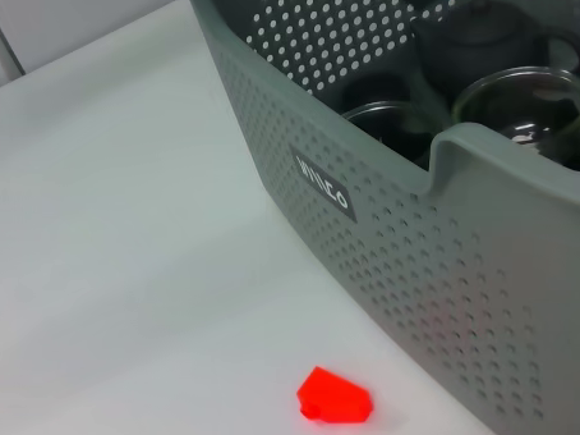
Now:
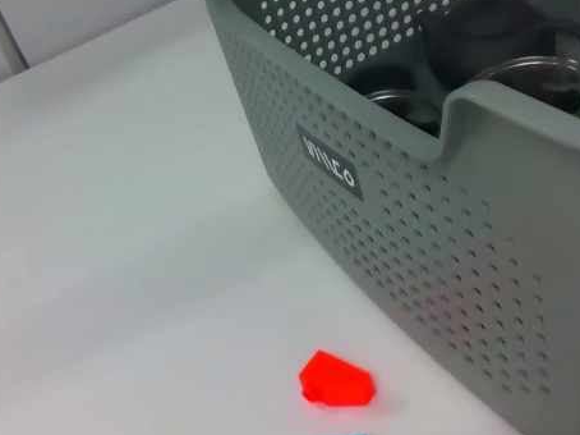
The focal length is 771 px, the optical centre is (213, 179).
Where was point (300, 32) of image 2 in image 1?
[294, 43]
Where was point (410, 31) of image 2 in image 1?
[404, 38]
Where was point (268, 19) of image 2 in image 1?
[261, 31]
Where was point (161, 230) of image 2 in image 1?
[159, 244]
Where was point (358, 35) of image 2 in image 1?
[351, 43]
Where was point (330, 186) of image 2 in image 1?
[323, 205]
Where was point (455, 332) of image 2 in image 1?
[450, 352]
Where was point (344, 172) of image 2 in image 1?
[337, 193]
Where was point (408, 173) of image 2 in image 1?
[399, 201]
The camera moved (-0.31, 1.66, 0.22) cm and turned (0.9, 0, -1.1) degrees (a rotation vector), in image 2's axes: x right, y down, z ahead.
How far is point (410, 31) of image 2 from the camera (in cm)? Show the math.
Match in image 1: (404, 38)
Lens distortion: small
Corrected for the turn = (404, 38) rotated by (-0.9, 0, 1.1) degrees = (406, 54)
Parallax in y = 54 − 31 = 23 px
Pixels from centre = 54 − 179 = -125 px
Depth = (focal length × move down − pixels from centre × move ahead) / parallax = (771 × 1.66 − (-125) × 0.22) / 23 = (1279.86 − (-27.5)) / 23 = 1307.36 / 23 = 56.8 cm
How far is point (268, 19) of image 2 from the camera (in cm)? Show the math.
Match in image 1: (261, 31)
Lens distortion: small
Corrected for the turn = (261, 31) rotated by (-0.9, 0, 1.1) degrees = (264, 44)
Parallax in y = 44 − 19 = 25 px
Pixels from centre = 44 − 179 = -135 px
Depth = (focal length × move down − pixels from centre × move ahead) / parallax = (771 × 1.66 − (-135) × 0.22) / 25 = (1279.86 − (-29.7)) / 25 = 1309.56 / 25 = 52.4 cm
